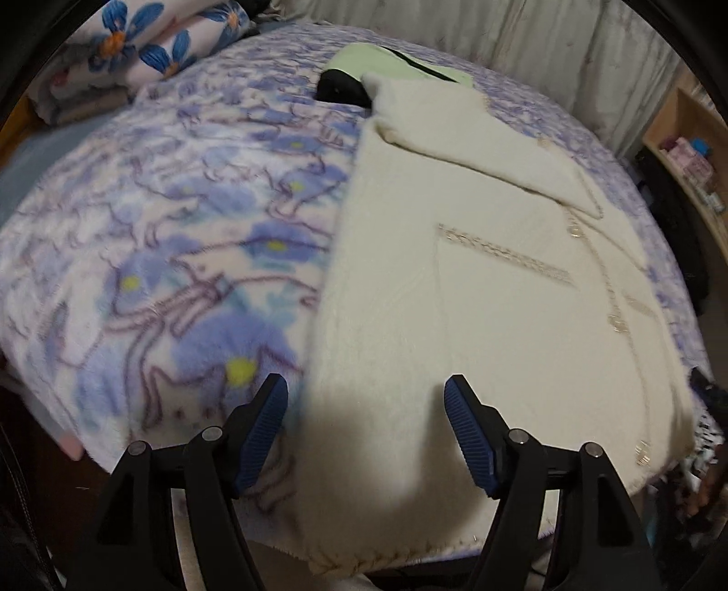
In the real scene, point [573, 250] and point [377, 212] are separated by 23.1 cm, point to point.
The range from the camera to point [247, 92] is 30.8 cm.
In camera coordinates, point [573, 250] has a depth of 24.6 cm.
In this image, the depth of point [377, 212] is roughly 20.1 cm.
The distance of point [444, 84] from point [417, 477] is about 54.5 cm.
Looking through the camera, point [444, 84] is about 35.8 cm away.
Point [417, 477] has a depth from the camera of 11.1 cm.
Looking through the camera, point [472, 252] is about 19.9 cm away.
